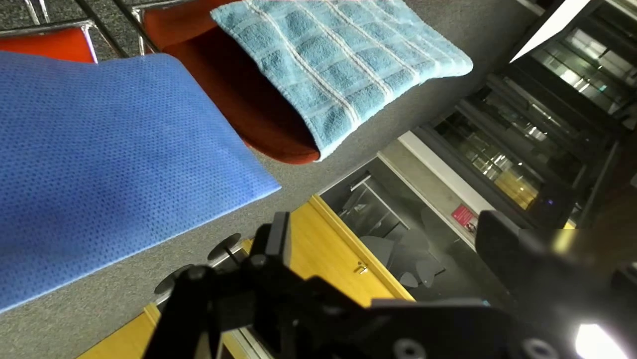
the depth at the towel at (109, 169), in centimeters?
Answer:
26.8 centimeters from the camera.
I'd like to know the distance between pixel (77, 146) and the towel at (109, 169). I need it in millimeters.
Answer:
I'd say 28 millimeters.
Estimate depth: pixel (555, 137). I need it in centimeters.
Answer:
Roughly 564.2 centimeters.
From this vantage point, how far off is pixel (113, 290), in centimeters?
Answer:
About 243.0 centimeters from the camera.
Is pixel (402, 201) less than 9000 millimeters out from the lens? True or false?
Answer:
true
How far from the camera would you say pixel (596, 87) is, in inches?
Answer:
231.0 inches.
